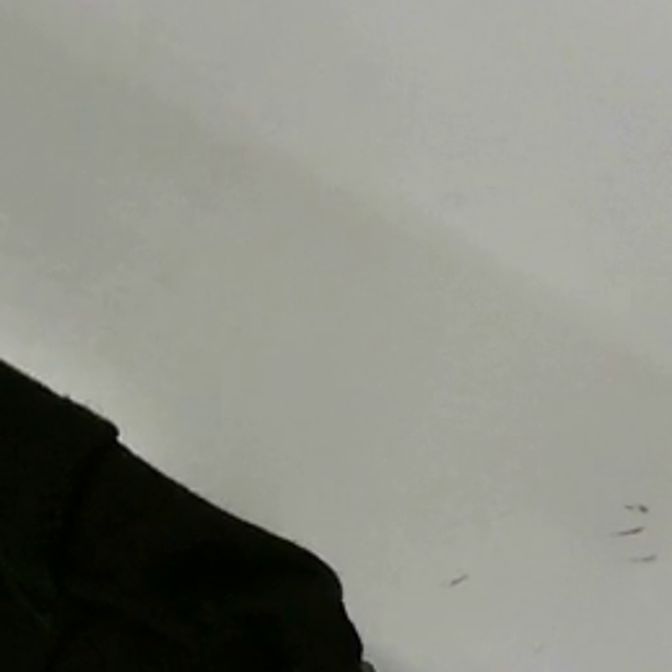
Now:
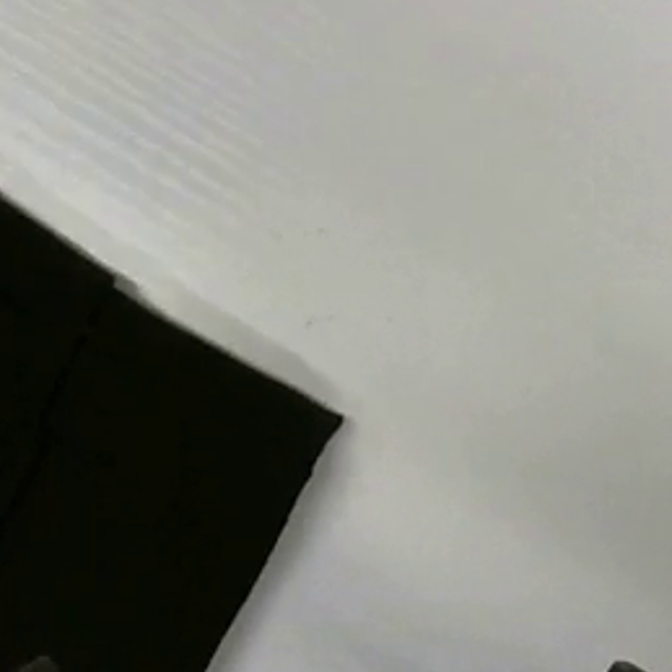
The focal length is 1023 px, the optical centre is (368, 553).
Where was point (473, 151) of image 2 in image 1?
[540, 113]
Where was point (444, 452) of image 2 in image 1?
[534, 270]
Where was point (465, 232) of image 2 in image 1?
[538, 154]
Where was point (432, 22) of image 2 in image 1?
[515, 49]
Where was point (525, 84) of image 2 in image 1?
[565, 80]
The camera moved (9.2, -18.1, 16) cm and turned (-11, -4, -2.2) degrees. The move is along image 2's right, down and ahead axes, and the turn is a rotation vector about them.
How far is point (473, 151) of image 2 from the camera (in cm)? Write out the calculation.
Match in image 1: (540, 113)
Lens distortion: small
With the camera's turn undone = (540, 113) rotated by (11, 4, 2.2) degrees = (662, -144)
Disparity in y = -144 - 151 = -295 px
Pixels from centre = -144 - 553 = -697 px
Depth = (focal length × move down - pixels from centre × move ahead) / disparity = (1023 × (-18.1) - (-697) × 16) / (-295) = (-18516.3 - (-11152)) / (-295) = -7364.3 / (-295) = 25.0 cm
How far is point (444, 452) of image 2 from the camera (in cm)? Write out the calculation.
Match in image 1: (534, 270)
Lens distortion: small
With the camera's turn undone = (534, 270) rotated by (11, 4, 2.2) degrees = (640, 46)
Disparity in y = 46 - 452 = -406 px
Pixels from centre = 46 - 553 = -507 px
Depth = (focal length × move down - pixels from centre × move ahead) / disparity = (1023 × (-18.1) - (-507) × 16) / (-406) = (-18516.3 - (-8112)) / (-406) = -10404.3 / (-406) = 25.6 cm
